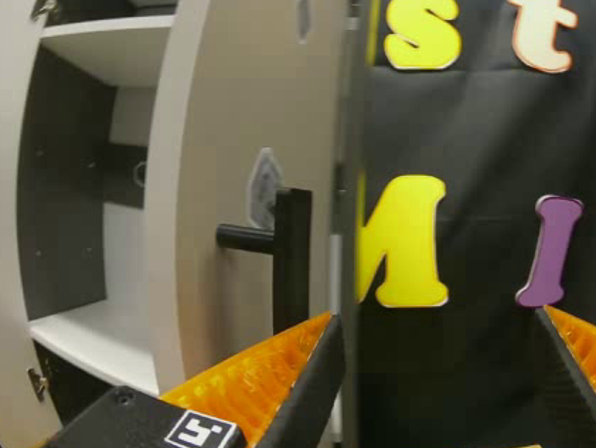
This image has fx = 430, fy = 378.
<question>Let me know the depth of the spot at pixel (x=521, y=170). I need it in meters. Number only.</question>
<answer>0.746</answer>
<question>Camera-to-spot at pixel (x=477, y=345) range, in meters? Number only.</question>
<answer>0.798</answer>
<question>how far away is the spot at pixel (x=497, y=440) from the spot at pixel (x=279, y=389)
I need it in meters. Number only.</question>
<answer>0.980</answer>
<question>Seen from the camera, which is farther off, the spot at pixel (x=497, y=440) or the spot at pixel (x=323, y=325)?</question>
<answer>spot at pixel (x=497, y=440)</answer>
